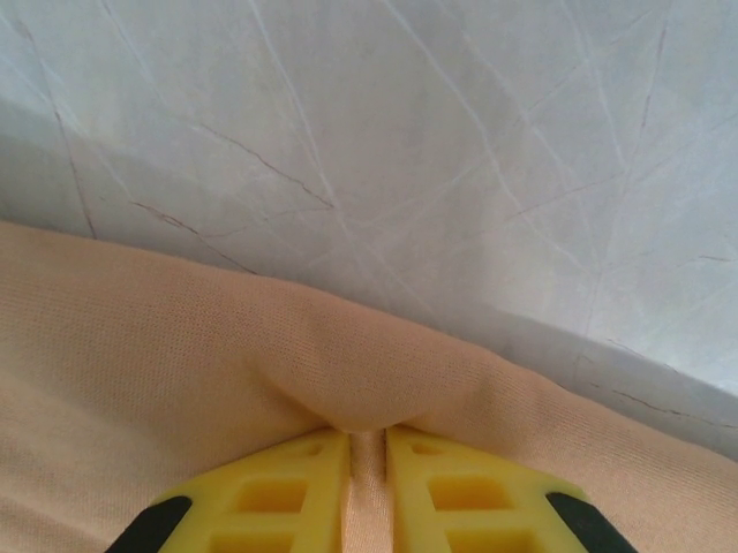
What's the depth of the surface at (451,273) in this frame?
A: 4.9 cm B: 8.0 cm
B

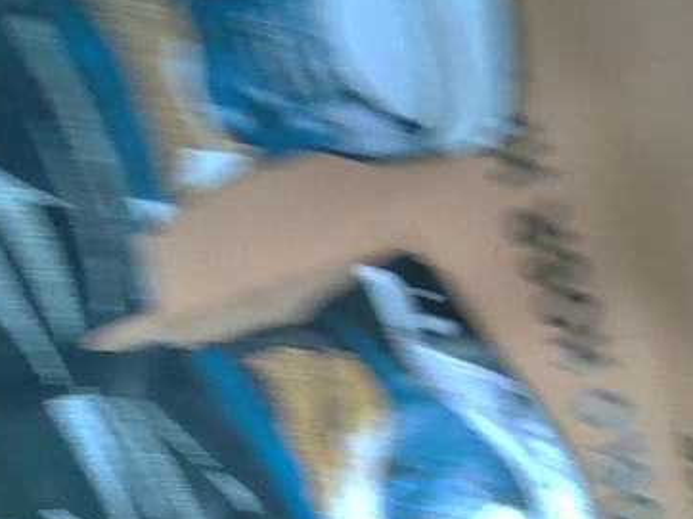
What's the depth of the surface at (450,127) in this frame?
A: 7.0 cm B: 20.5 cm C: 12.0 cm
C

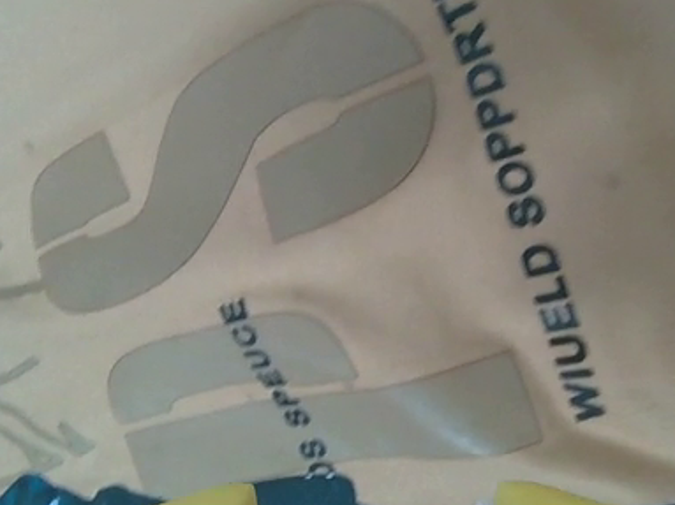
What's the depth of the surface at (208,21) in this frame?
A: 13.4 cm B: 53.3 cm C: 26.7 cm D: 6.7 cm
A

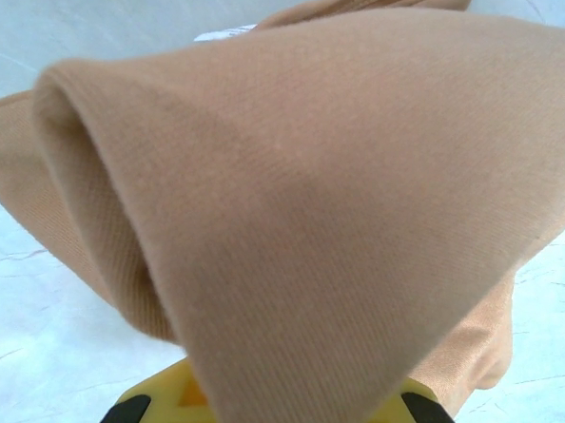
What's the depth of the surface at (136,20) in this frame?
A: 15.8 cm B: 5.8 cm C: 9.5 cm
A

